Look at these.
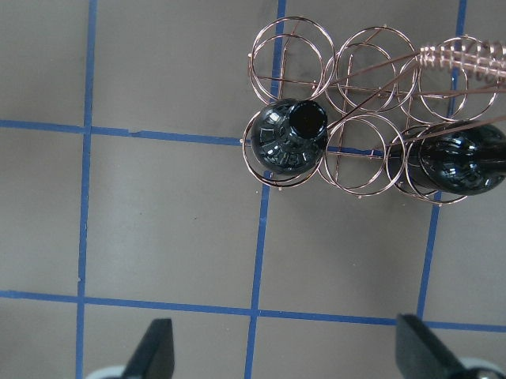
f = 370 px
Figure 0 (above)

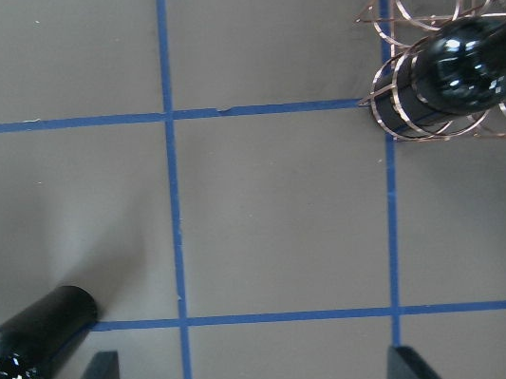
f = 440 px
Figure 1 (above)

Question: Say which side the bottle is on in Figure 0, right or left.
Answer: right

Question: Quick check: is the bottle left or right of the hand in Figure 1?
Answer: left

